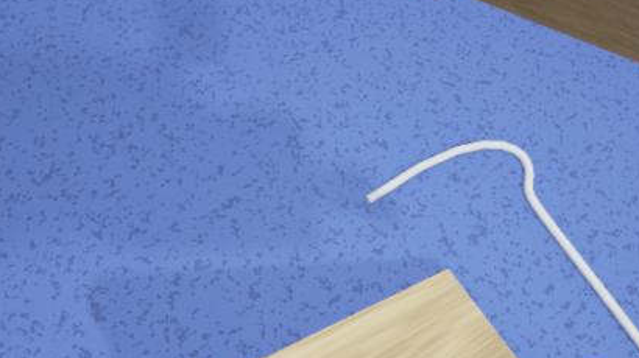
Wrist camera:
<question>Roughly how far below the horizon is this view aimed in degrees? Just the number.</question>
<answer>59</answer>
